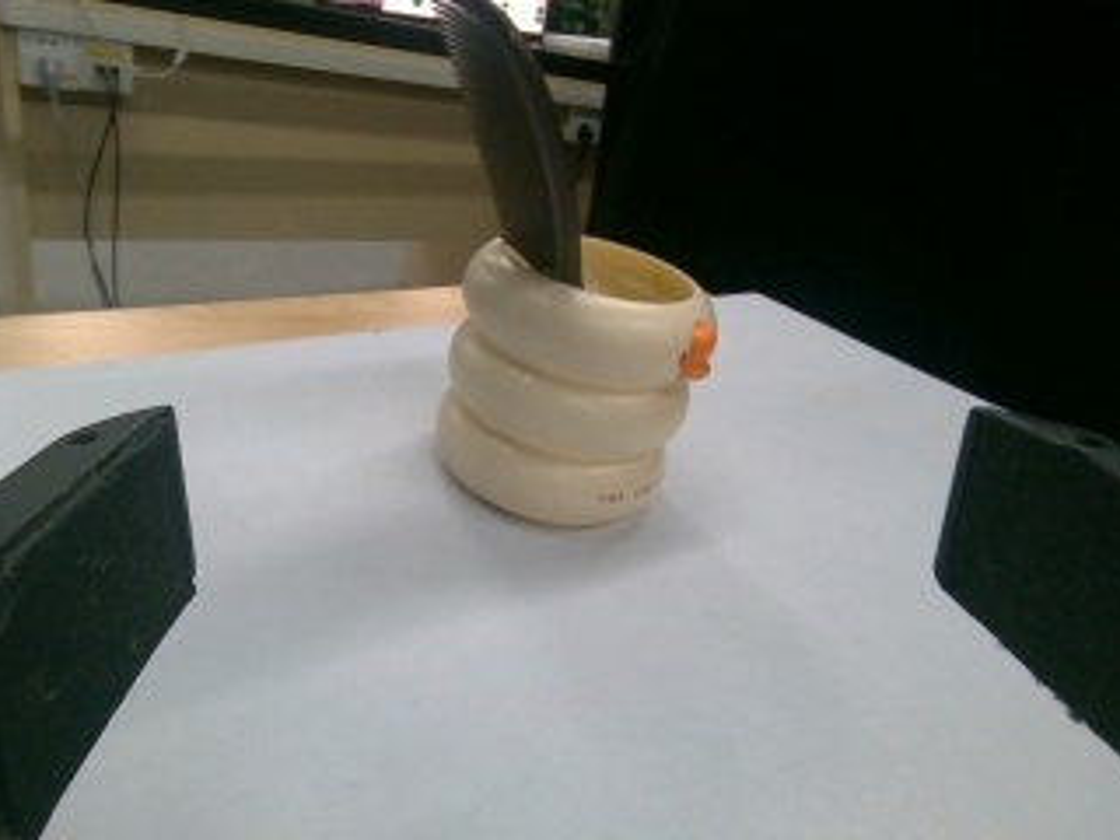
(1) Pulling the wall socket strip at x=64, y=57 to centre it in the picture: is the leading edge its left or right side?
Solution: right
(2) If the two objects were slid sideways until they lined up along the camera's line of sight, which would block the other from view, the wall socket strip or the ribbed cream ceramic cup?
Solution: the ribbed cream ceramic cup
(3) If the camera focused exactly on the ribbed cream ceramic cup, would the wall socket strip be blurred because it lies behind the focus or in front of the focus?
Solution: behind the focus
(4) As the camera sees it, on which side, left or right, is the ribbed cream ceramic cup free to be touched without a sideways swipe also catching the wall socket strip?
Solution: right
